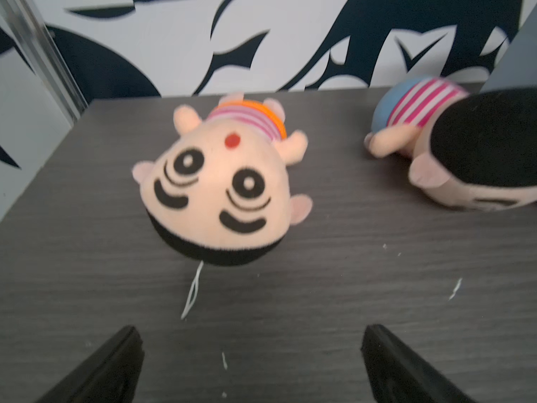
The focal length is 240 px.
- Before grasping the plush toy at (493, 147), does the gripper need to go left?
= Nope.
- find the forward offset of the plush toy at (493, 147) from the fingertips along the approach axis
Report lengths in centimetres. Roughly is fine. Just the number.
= 11
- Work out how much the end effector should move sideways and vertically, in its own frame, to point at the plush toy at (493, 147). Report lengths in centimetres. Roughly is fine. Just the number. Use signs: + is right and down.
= 18, -5
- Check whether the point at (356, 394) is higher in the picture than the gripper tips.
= Nope.
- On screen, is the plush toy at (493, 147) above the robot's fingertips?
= Yep.
